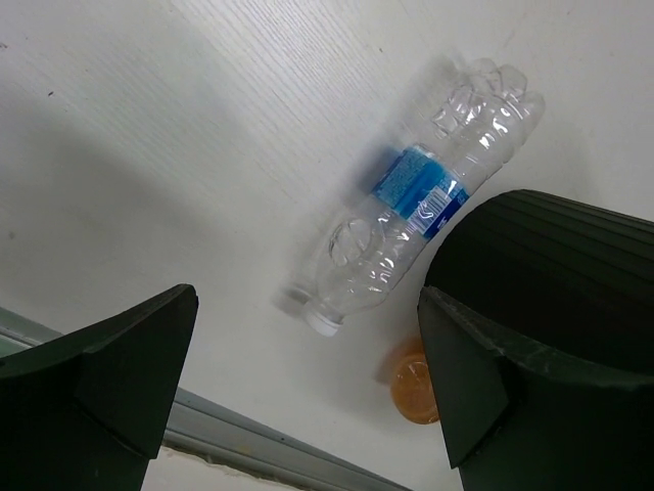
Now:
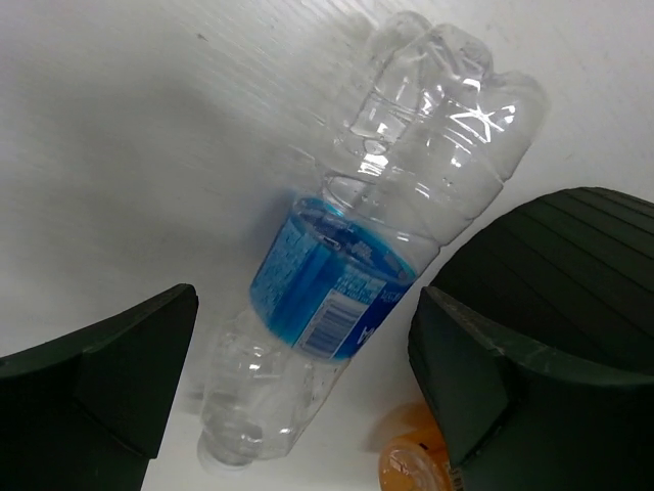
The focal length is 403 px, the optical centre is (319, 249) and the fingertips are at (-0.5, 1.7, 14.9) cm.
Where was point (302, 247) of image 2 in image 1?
[421, 162]
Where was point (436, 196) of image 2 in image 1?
[475, 160]
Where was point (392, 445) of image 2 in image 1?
[406, 361]
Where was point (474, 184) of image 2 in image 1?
[502, 149]
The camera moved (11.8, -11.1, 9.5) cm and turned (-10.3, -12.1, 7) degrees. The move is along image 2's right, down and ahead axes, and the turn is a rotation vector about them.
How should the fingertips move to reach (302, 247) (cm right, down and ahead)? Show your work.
Match in image 1: (421, 162)
Lens distortion: small
Corrected for the turn = (421, 162) rotated by (10.3, 12.1, -7) degrees = (510, 52)
Parallax in x = 510 − 302 = 208 px
Pixels from centre = 510 − 319 = 191 px
Depth = (focal length × move right − pixels from centre × move ahead) ÷ parallax = (403 × 11.8 − 191 × 9.5) ÷ 208 = (4755.4 − 1814.5) ÷ 208 = 2940.9 ÷ 208 = 14.1 cm
Right of the camera = (x − centre x) × depth ÷ focal length = (302 − 319) × 14.1 ÷ 403 = -0.6 cm
Down from the camera = (y − centre y) × depth ÷ focal length = (247 − 249) × 14.1 ÷ 403 = -0.1 cm
Offset = (right, down, depth) − fingertips = (-0.6, -0.1, 14.1) − (-0.5, 1.7, 14.9) = (-0.1, -1.8, -0.8) cm
Would the fingertips close on that exact spot? maybe
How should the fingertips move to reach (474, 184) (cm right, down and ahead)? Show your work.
Match in image 1: (502, 149)
Lens distortion: small
Corrected for the turn = (502, 149) rotated by (10.3, 12.1, -7) degrees = (615, 14)
Parallax in y = 14 − 184 = -170 px
Pixels from centre = 14 − 249 = -235 px
Depth = (focal length × move down − pixels from centre × move ahead) ÷ parallax = (403 × (-11.1) − (-235) × 9.5) ÷ (-170) = (-4473.3 − (-2232.5)) ÷ (-170) = -2240.8 ÷ (-170) = 13.2 cm
Right of the camera = (x − centre x) × depth ÷ focal length = (474 − 319) × 13.2 ÷ 403 = 5.1 cm
Down from the camera = (y − centre y) × depth ÷ focal length = (184 − 249) × 13.2 ÷ 403 = -2.1 cm
Offset = (right, down, depth) − fingertips = (5.1, -2.1, 13.2) − (-0.5, 1.7, 14.9) = (5.6, -3.8, -1.7) cm
Would the fingertips close on that exact spot? no
